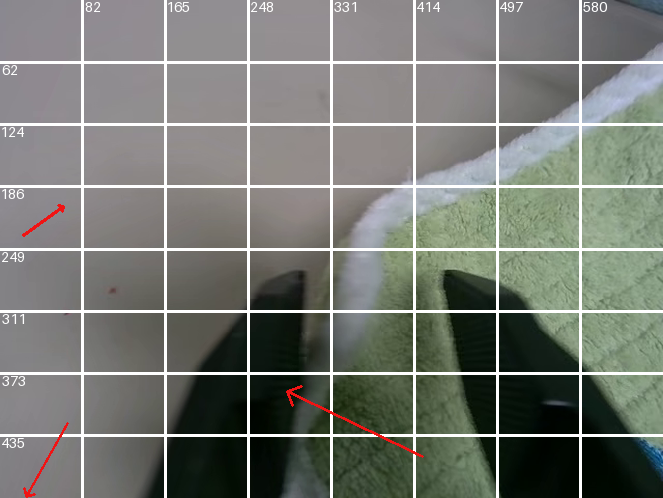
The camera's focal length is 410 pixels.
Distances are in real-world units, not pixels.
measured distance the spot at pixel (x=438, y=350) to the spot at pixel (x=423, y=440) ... 21 millimetres.
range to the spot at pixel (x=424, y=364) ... 98 millimetres.
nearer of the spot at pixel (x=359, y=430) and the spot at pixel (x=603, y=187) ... The spot at pixel (x=359, y=430).
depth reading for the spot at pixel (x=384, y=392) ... 94 millimetres.
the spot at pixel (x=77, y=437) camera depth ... 102 millimetres.
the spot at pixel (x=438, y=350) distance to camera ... 100 millimetres.
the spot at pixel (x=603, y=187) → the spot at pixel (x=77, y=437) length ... 157 millimetres.
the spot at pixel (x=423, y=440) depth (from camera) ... 92 millimetres.
